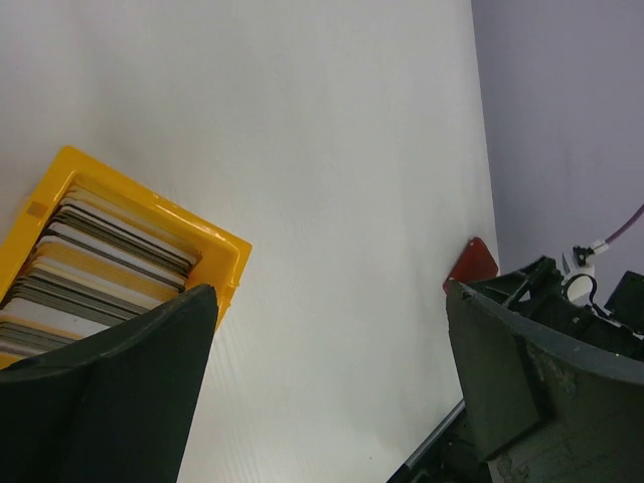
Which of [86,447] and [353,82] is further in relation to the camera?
[353,82]

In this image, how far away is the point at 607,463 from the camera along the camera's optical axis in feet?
0.210

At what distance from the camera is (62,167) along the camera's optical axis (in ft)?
0.622

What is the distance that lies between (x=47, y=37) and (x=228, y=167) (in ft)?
0.470

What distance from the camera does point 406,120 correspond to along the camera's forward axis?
490 millimetres

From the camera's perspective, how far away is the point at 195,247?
10.42 inches

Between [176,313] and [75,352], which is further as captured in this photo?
[176,313]

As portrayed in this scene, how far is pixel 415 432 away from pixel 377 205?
0.313 m

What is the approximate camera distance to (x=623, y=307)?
440 millimetres

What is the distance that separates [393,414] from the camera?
49.6 cm

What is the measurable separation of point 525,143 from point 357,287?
0.411m

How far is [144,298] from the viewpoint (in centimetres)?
25.7

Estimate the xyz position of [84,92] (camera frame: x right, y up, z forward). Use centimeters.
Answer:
(-16.2, 10.0, 25.9)

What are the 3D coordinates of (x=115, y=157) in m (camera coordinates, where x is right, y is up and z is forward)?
(-0.149, 0.059, 0.273)

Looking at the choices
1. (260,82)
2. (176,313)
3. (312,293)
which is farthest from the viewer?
(312,293)

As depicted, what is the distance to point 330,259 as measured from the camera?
0.413 m

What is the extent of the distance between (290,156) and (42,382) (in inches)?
13.00
